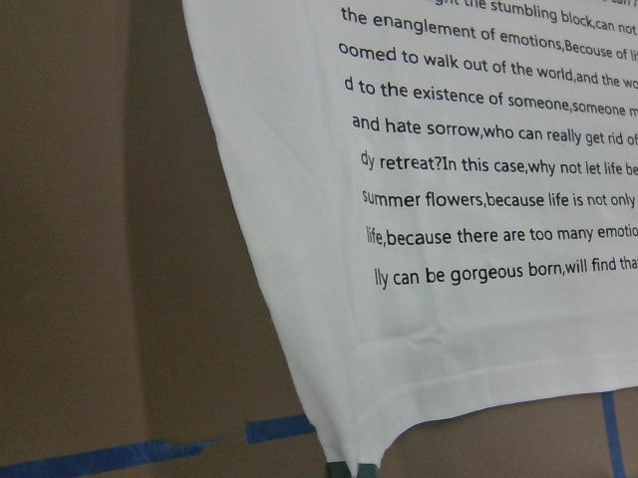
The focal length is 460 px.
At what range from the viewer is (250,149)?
0.210 meters

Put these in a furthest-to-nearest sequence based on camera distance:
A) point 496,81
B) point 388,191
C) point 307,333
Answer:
point 496,81
point 388,191
point 307,333

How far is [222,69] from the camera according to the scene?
22.0cm

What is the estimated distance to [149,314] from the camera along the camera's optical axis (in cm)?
21.9

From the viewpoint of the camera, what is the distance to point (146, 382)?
21.5 cm

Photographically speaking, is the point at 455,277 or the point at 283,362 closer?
the point at 283,362

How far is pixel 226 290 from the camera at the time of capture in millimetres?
231

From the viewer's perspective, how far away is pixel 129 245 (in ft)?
0.722

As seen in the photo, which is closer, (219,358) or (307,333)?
(307,333)

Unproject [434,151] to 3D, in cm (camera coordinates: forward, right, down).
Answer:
(26.7, 6.6, -5.2)

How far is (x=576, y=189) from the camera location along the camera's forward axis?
0.962 feet

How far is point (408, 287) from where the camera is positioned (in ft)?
0.828

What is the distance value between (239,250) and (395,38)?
0.501ft

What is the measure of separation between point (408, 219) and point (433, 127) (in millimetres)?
57

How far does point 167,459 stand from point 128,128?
158 millimetres

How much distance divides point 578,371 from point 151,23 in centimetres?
31.5

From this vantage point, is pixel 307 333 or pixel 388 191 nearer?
pixel 307 333

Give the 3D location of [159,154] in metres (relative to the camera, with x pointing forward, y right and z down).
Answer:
(0.230, -0.079, -0.043)

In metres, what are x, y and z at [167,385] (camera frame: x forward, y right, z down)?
(0.217, -0.071, 0.068)

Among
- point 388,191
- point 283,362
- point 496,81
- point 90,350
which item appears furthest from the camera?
point 496,81

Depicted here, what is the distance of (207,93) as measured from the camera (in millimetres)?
212

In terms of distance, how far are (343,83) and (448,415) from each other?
0.631 ft
